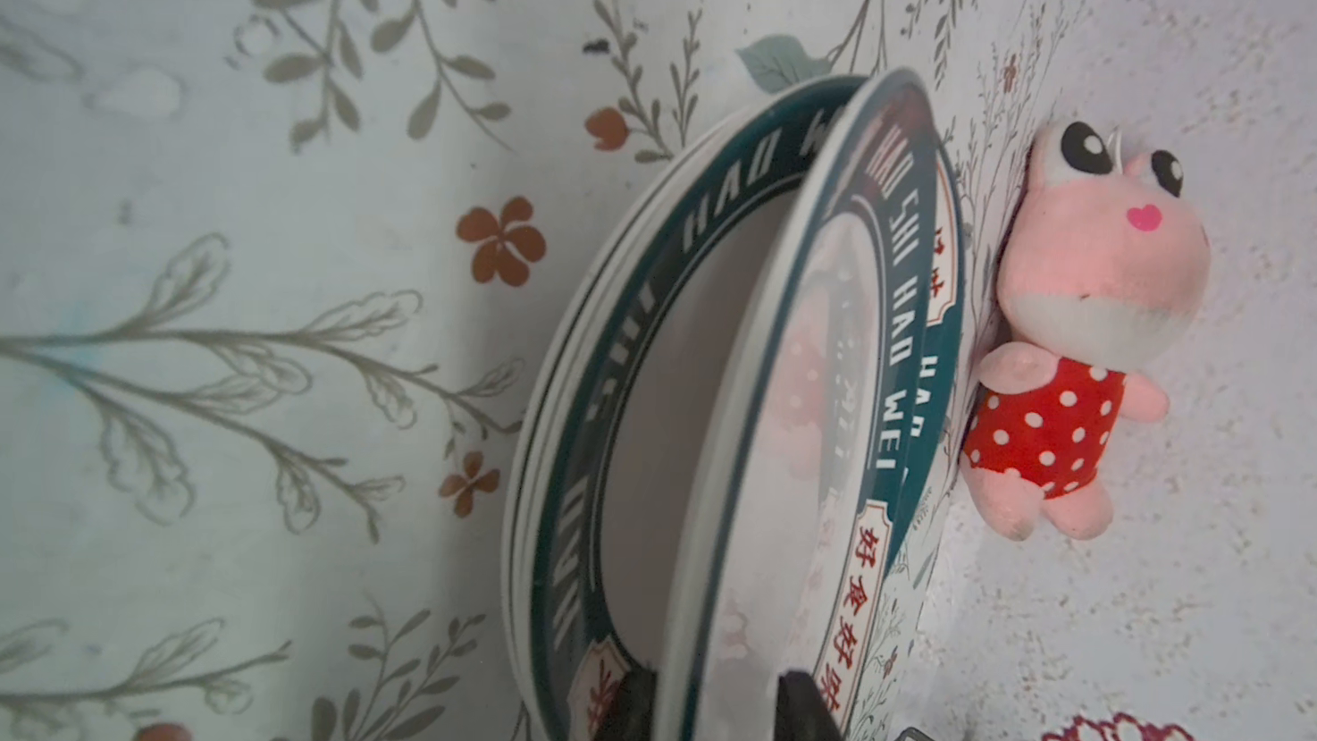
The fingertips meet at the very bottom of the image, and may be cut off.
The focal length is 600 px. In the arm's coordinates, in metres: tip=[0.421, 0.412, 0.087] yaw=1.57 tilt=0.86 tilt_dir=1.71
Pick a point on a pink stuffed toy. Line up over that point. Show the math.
Pink stuffed toy: at (1105, 261)
Going straight down, the gripper lands at: (581, 603)
Gap right in the picture ≈ 0.283 m
Gap up in the picture ≈ 0.023 m
Picture right, in the arm's axes = (cos(yaw), sin(yaw)) = (cos(1.57), sin(1.57)) = (0.001, 1.000)
Picture up, in the arm's axes = (-sin(yaw), cos(yaw)) = (-1.000, 0.001)
Move = gap right × picture right + gap up × picture up = 0.283 × (0.001, 1.000) + 0.023 × (-1.000, 0.001) = (-0.023, 0.283) m
Goal = tip + move = (0.421, 0.412) + (-0.023, 0.283) = (0.398, 0.695) m
Length of the move = √((-0.023)² + 0.283²) = 0.284 m
Lined up to begin with (within 0.02 m)? 0.284 ≥ 0.02, so no
